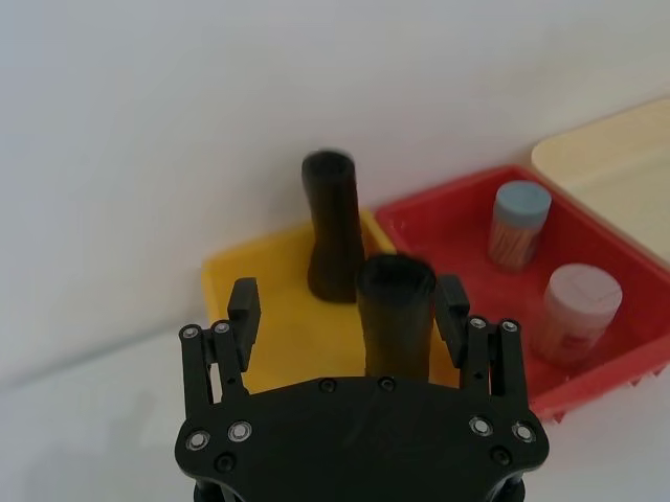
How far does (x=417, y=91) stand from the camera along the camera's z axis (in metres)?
0.382

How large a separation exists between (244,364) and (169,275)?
266 millimetres

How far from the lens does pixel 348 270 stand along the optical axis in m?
0.401

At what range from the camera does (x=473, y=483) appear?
9.1 cm

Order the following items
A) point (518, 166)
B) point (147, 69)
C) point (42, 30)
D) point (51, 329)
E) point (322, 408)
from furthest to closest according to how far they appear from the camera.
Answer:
point (518, 166)
point (51, 329)
point (147, 69)
point (42, 30)
point (322, 408)

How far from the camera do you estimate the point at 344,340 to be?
0.406 meters

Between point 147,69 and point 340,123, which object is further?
point 340,123

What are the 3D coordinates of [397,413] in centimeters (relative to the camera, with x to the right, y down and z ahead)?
(1.6, 4.2, 10.7)

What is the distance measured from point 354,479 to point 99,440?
1.140ft

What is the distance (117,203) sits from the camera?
31.9 centimetres

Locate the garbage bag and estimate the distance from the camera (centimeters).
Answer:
(397,315), 23.3 centimeters

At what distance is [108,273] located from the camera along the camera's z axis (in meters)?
0.348

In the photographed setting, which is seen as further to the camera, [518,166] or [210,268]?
[518,166]

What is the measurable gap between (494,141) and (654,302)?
223 millimetres

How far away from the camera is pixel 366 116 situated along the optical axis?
37.5 centimetres

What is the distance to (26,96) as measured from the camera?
25.7 centimetres

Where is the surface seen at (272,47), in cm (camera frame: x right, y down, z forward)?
(-4.6, -15.3, 30.5)

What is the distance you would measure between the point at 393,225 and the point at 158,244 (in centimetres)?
23.6
